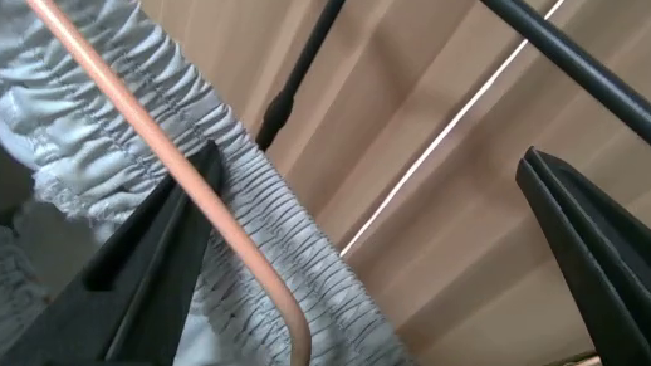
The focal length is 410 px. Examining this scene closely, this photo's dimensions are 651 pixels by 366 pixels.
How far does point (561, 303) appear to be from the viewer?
0.66 metres

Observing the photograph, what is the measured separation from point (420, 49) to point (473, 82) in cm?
9.9

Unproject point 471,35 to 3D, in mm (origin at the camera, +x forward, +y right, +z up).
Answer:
(588, 213, 213)

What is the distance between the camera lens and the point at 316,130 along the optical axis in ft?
3.00

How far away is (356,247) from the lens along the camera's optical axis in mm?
923

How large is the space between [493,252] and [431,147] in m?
0.21

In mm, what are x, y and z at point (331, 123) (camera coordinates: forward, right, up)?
(861, 13, 122)

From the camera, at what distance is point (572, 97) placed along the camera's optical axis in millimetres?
545

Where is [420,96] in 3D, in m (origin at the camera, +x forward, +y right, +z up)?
(0.669, 0.156, 0.141)

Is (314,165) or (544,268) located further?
(314,165)

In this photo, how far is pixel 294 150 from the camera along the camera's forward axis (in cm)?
98.9

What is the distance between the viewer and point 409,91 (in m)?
0.67

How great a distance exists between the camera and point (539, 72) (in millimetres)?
560

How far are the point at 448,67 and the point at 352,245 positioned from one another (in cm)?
45.9

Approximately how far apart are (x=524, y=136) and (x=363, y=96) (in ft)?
0.97

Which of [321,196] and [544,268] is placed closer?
[544,268]

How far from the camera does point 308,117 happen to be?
91.8cm

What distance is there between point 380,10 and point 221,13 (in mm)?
416

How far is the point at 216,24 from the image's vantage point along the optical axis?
3.223 ft

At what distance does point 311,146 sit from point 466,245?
40.1 centimetres
